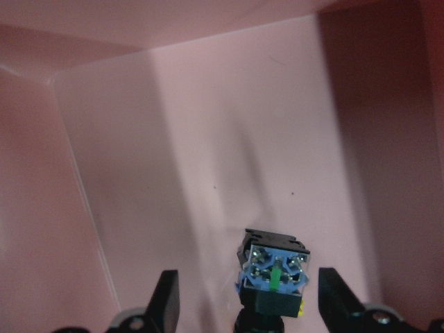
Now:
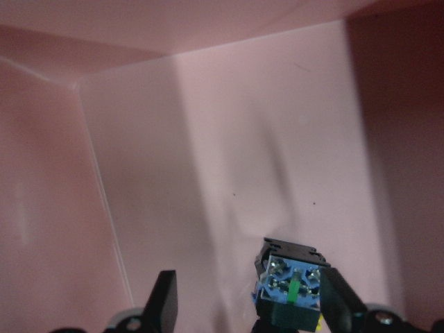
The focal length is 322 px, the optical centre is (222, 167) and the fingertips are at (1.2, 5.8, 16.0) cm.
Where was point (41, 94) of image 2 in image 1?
[16, 90]
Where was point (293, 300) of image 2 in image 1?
[275, 288]
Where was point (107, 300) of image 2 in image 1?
[93, 299]
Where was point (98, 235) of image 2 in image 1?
[79, 234]
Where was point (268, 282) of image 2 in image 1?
[251, 271]
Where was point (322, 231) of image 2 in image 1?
[301, 220]
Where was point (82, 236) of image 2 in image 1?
[63, 235]
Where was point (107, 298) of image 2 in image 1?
[93, 297]
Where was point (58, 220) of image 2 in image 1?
[38, 220]
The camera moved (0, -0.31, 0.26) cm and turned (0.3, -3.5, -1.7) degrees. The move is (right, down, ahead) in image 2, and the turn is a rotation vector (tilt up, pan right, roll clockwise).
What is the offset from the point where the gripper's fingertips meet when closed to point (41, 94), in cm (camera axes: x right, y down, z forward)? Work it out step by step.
Same point in image 1: (16, 90)
Lens distortion: small
Corrected for the turn = (16, 90) rotated by (-0.3, 3.5, 1.7) degrees = (45, 89)
Parallax in y = 89 - 94 = -5 px, too small to triangulate
Depth by eye ≈ 15.7 cm
Right of the camera = (x - centre x) · depth / focal length = (41 - 222) · 15.7 / 322 = -8.8 cm
Down from the camera = (y - centre y) · depth / focal length = (94 - 167) · 15.7 / 322 = -3.6 cm
From the fingertips = (right, down, depth) - fingertips = (-8.8, -3.6, 15.7) - (1.2, 5.8, 16.0) = (-10.0, -9.4, -0.3) cm
Would the fingertips close on that exact spot? no
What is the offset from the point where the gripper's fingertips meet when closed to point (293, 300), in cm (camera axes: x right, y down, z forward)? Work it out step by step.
Same point in image 1: (275, 288)
Lens distortion: small
Corrected for the turn = (275, 288) rotated by (-0.3, 3.5, 1.7) degrees = (292, 293)
Parallax in y = 293 - 300 = -7 px, too small to triangulate
Depth by eye ≈ 16.9 cm
Right of the camera = (x - centre x) · depth / focal length = (293 - 222) · 16.9 / 322 = 3.7 cm
Down from the camera = (y - centre y) · depth / focal length = (300 - 167) · 16.9 / 322 = 7.0 cm
From the fingertips = (right, down, depth) - fingertips = (3.7, 7.0, 16.9) - (1.2, 5.8, 16.0) = (2.5, 1.2, 0.9) cm
Would the fingertips close on that exact spot? maybe
